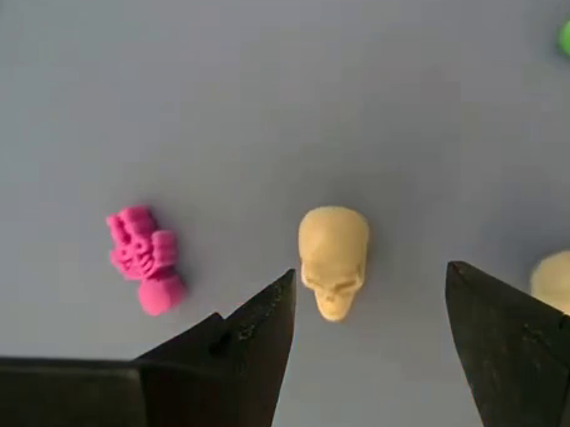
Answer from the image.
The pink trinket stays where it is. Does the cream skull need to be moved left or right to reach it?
Left.
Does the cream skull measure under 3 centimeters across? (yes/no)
Yes.
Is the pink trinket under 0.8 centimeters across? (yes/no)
No.
